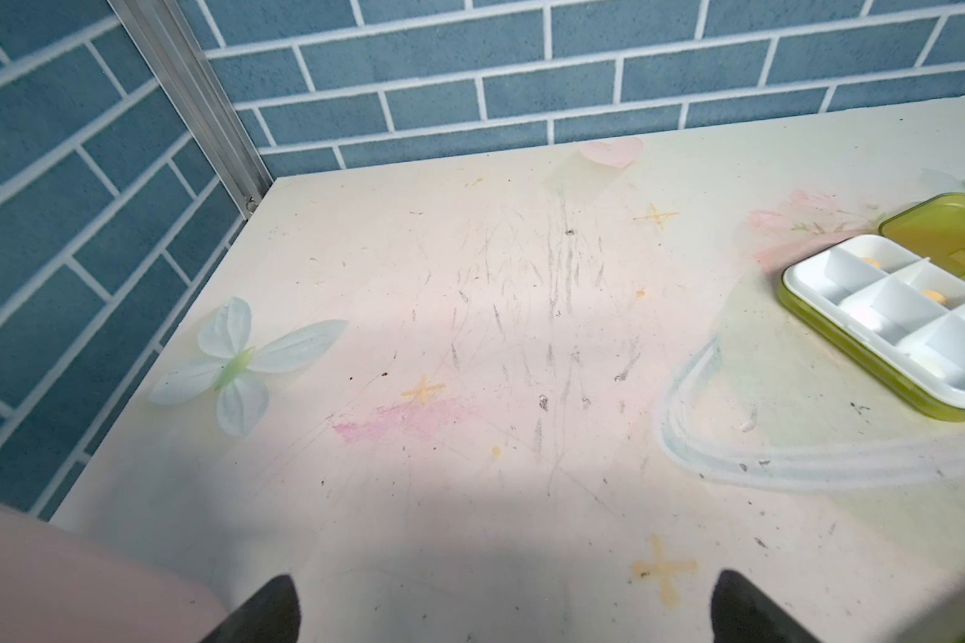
Project the fingertip-to-yellow-green pillbox at (916, 322) vector onto the approach axis: how long is it (centimetres)? A rough figure will do. Just the number.
Answer:
12
State whether the yellow-green pillbox at (916, 322) appears left or right of the gripper.
Answer:
right
